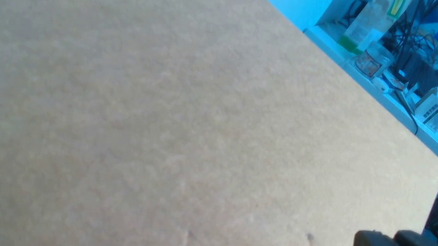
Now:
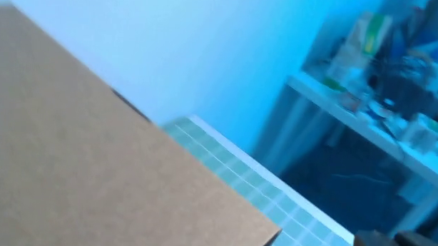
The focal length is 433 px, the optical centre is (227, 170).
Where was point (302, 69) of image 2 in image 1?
[318, 24]
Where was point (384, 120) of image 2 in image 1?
[400, 90]
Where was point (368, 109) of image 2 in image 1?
[383, 77]
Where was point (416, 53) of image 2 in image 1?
[423, 32]
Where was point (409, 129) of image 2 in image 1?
[424, 102]
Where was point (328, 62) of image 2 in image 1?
[343, 24]
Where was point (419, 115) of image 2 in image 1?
[437, 89]
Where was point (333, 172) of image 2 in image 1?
hidden
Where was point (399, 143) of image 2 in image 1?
[413, 117]
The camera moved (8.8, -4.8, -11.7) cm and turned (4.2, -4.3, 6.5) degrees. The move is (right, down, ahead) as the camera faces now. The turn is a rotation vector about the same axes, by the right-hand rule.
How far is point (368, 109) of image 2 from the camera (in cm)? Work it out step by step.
Same point in image 1: (383, 77)
Lens distortion: small
Without the rotation = (383, 77) rotated by (-4.2, 4.3, -6.5) degrees = (408, 88)
Shift in x = 408 - 368 = 40 px
Pixels from centre = 408 - 227 = 181 px
Depth = (focal length * move right - pixels from centre * move ahead) / shift = (433 * 8.8 - 181 * (-11.7)) / 40 = (3810.4 - (-2117.7)) / 40 = 5928.1 / 40 = 148.2 cm
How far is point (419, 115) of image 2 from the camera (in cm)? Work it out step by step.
Same point in image 1: (437, 89)
Lens distortion: small
Without the rotation = (437, 89) rotated by (-4.2, 4.3, -6.5) degrees = (466, 93)
Shift in x = 466 - 419 = 47 px
Pixels from centre = 466 - 227 = 239 px
Depth = (focal length * move right - pixels from centre * move ahead) / shift = (433 * 8.8 - 239 * (-11.7)) / 47 = (3810.4 - (-2796.3)) / 47 = 6606.7 / 47 = 140.6 cm
